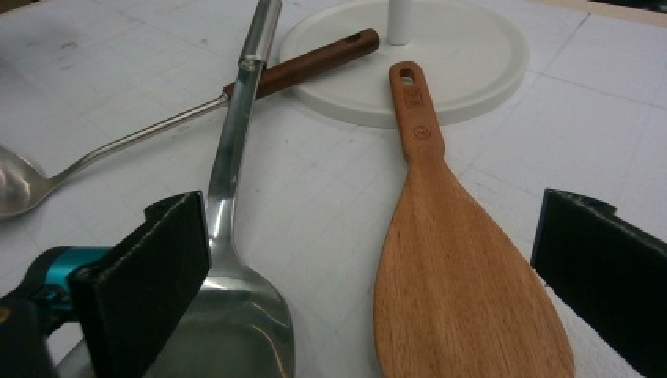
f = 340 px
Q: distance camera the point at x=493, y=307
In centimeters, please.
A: 14.0 centimeters.
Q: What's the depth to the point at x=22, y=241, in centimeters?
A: 19.7 centimeters.
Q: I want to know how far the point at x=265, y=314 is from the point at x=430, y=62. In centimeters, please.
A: 22.2 centimeters.
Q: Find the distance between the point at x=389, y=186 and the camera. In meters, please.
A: 0.202 meters.
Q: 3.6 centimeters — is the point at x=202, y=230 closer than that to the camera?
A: No.
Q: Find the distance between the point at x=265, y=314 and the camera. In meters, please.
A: 0.149 meters.
